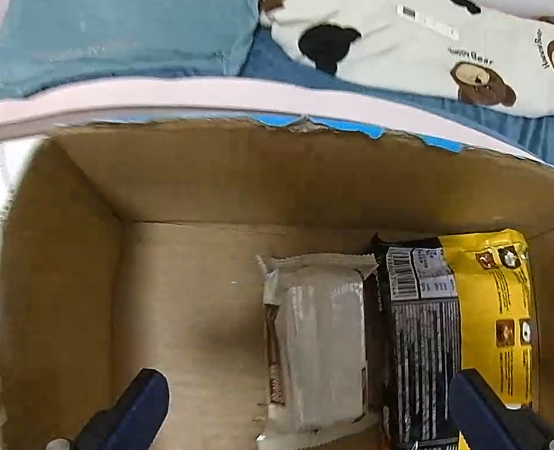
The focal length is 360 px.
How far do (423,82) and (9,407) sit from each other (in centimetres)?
85.2

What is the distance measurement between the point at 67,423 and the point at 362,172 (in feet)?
0.605

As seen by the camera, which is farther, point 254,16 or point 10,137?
point 254,16

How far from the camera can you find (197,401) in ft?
0.630

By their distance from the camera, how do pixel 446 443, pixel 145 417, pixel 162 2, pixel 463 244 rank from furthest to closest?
pixel 162 2 → pixel 463 244 → pixel 446 443 → pixel 145 417

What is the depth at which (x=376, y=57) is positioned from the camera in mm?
712

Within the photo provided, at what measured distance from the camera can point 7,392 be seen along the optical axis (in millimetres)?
96

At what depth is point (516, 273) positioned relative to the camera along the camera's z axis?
203mm

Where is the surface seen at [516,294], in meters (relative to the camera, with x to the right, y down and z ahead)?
(0.152, 0.041, 0.192)

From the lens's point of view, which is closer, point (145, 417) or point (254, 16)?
point (145, 417)

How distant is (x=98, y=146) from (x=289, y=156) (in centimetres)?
8.1

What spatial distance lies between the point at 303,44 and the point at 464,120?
0.396 meters

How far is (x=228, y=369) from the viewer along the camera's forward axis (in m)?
0.200

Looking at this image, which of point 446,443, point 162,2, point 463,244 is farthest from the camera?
point 162,2

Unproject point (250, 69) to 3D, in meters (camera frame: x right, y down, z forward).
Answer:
(-0.059, -0.331, 0.717)

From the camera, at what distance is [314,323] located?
18.7 centimetres

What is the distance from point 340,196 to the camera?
19.1 centimetres

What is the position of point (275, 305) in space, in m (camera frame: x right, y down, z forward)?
(-0.001, 0.044, 0.195)

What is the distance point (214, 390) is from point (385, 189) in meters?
0.150

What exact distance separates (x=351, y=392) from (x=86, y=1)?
959 mm

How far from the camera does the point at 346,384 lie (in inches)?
7.15

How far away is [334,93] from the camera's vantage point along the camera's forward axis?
28.3 cm

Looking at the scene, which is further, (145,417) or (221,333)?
(221,333)
